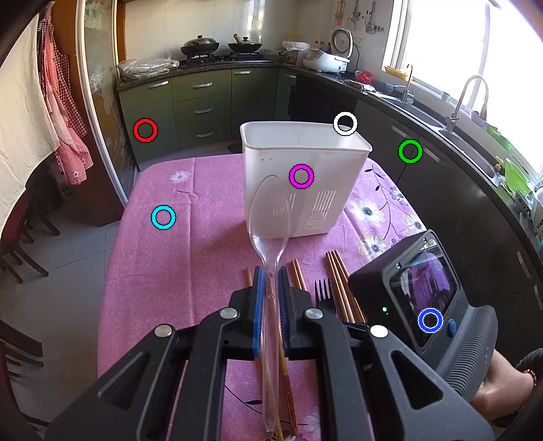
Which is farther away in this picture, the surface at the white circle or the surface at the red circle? surface at the red circle
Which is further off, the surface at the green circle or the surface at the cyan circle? surface at the green circle
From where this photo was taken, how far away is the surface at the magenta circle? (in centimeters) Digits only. 21.9
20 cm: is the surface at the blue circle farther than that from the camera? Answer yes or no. No.
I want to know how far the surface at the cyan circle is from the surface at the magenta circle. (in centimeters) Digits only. 24.3
